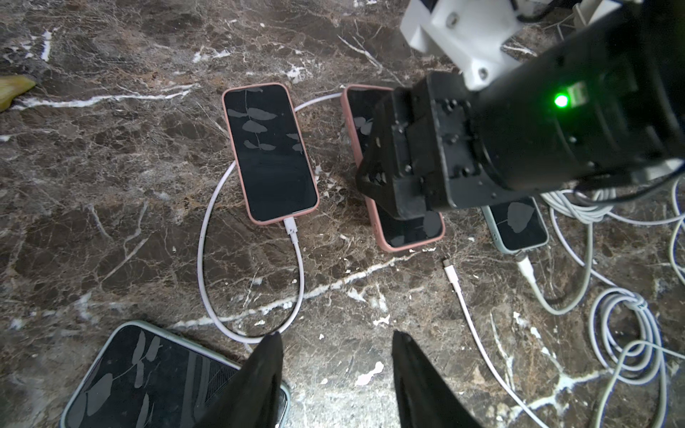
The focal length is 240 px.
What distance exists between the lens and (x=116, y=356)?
0.18 metres

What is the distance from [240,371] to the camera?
7.5cm

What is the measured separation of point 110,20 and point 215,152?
20.5cm

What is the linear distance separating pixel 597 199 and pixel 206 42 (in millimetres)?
548

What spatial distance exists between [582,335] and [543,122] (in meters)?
0.32

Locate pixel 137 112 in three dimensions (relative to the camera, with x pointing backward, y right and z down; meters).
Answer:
(-0.255, -0.212, -0.095)

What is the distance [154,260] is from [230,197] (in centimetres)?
8.3

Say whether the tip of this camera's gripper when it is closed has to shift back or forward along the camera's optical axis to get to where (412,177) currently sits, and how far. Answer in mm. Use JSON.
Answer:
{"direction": "forward", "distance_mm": 41}

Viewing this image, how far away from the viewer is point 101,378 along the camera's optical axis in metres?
0.18

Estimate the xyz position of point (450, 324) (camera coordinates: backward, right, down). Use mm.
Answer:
(-250, 119, 114)

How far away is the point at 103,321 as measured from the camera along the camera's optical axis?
0.644ft

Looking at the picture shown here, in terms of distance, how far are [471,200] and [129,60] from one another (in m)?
0.37

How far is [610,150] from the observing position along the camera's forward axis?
3.28 inches

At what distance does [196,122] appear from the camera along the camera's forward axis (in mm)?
264

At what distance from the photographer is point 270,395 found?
0.07 meters

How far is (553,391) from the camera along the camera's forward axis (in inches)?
9.81

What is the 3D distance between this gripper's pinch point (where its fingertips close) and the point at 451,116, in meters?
0.12

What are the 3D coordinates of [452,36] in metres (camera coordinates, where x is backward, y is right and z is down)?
(-0.137, 0.067, -0.092)

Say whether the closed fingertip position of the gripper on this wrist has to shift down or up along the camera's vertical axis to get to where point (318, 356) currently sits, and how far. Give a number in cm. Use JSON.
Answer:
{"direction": "down", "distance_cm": 7.6}

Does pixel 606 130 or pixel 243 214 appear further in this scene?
pixel 243 214

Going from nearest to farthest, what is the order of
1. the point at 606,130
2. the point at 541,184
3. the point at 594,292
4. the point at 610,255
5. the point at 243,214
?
the point at 606,130, the point at 541,184, the point at 243,214, the point at 594,292, the point at 610,255

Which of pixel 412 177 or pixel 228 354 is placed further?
pixel 228 354

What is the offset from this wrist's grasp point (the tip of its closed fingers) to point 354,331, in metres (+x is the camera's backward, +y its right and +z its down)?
(-0.135, 0.017, 0.061)

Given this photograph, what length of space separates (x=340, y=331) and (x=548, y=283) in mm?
259

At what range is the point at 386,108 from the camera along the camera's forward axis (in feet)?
0.46

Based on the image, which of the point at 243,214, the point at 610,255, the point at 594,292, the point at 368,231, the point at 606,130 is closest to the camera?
the point at 606,130

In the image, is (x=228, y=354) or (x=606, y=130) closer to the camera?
(x=606, y=130)
